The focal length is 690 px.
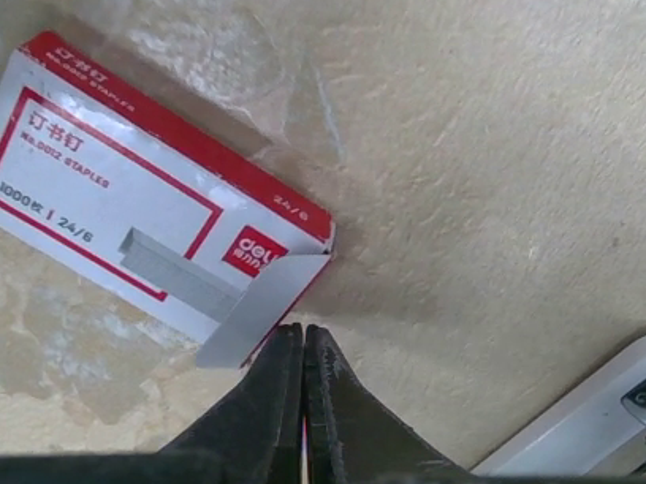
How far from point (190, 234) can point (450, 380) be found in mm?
73

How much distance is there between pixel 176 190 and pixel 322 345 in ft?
0.134

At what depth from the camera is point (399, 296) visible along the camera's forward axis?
0.156 m

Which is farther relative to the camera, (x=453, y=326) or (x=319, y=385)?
(x=453, y=326)

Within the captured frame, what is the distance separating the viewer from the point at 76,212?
136 millimetres

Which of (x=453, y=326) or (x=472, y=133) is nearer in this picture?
(x=472, y=133)

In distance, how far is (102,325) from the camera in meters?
0.168

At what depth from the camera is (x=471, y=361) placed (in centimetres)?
16.2

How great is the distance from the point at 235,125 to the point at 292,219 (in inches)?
0.90

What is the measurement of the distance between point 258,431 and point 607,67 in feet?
0.302

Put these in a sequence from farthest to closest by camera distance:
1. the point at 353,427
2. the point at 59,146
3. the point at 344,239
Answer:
the point at 344,239 > the point at 59,146 > the point at 353,427

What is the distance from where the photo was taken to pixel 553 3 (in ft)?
0.406

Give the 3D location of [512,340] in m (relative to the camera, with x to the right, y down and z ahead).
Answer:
(0.043, 0.023, 0.158)

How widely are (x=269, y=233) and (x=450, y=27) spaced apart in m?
0.051

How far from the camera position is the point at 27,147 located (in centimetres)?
13.1

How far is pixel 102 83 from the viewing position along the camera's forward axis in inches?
5.19

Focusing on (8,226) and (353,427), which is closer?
(353,427)

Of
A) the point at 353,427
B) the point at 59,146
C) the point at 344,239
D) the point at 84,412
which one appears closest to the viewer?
the point at 353,427

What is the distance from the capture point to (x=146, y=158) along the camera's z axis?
13.0 centimetres

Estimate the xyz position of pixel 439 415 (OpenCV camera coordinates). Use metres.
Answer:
(0.029, 0.043, 0.171)

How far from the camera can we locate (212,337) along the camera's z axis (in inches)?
5.80

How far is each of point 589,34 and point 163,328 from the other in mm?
113

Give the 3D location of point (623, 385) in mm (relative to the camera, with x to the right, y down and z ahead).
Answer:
(65, 31, 150)
